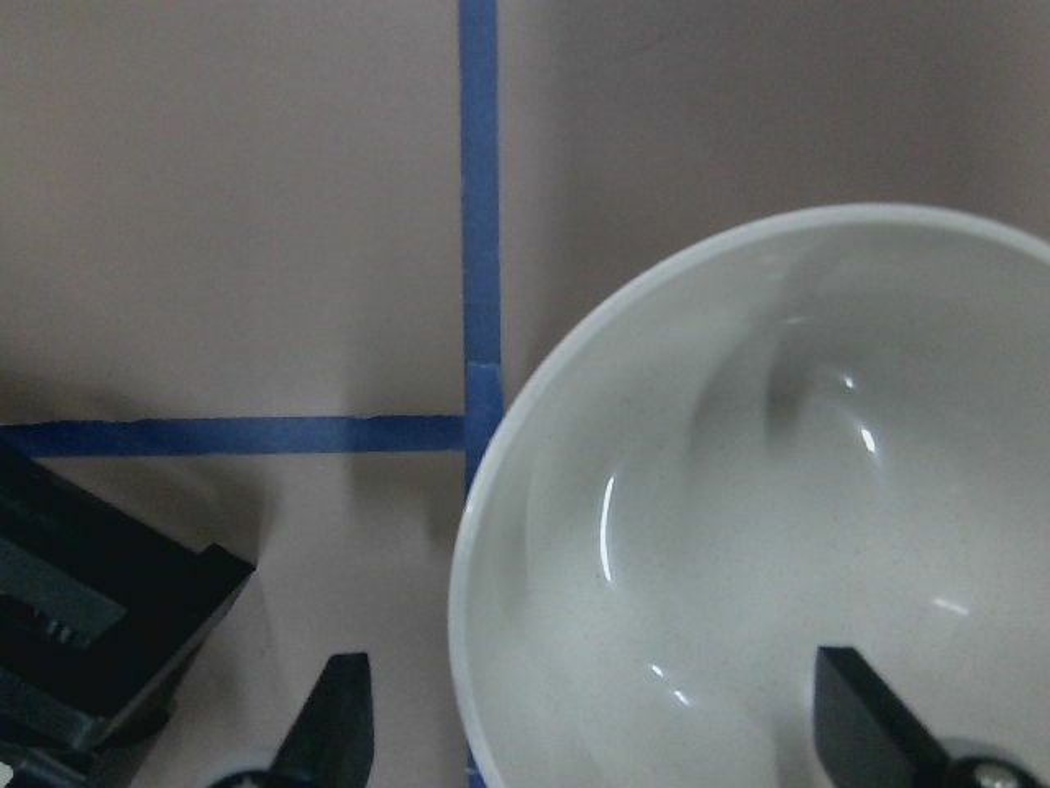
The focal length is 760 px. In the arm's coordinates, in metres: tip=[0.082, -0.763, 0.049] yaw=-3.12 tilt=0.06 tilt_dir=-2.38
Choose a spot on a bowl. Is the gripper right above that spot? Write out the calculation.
Bowl: at (778, 455)
Going straight down, the gripper lands at: (574, 618)
Offset right in the picture ≈ 0.055 m
Offset up in the picture ≈ 0.039 m
Picture right, in the arm's axes = (cos(yaw), sin(yaw)) = (cos(-3.12), sin(-3.12)) = (-1.000, -0.022)
Picture up, in the arm's axes = (-sin(yaw), cos(yaw)) = (0.022, -1.000)
Move = offset right × picture right + offset up × picture up = 0.055 × (-1.000, -0.022) + 0.039 × (0.022, -1.000) = (-0.054, -0.040) m
Target = tip + move = (0.082, -0.763) + (-0.054, -0.040) = (0.028, -0.803) m
Distance to move = √((-0.054)² + (-0.040)²) = 0.067 m
Lined up (within 0.02 m)? 0.067 ≥ 0.02, so no
